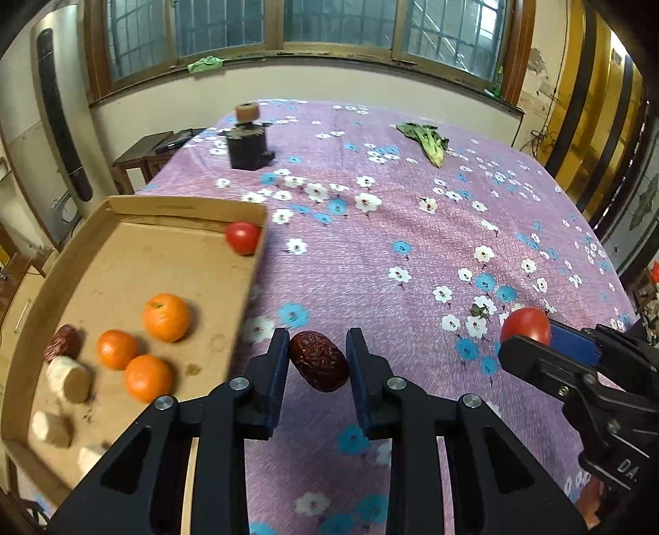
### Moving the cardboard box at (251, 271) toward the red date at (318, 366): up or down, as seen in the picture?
down

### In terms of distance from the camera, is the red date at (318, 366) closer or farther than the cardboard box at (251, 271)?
closer

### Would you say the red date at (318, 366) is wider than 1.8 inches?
No.

